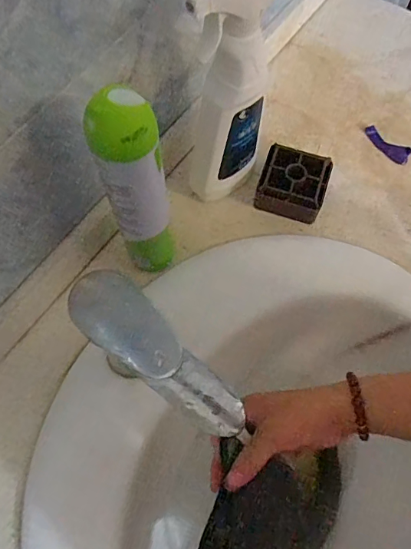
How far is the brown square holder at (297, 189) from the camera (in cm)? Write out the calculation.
Endpoints: (302, 150), (283, 217)
Actual size: about 8.4 cm
Apparent size = sqrt((302 - 283)^2 + (217 - 150)^2) = 70 px
Focal length: about 460 px
Distance from the camera = focal length * actual size / apparent size = 460 * 8.4 / 70 = 55.2 cm
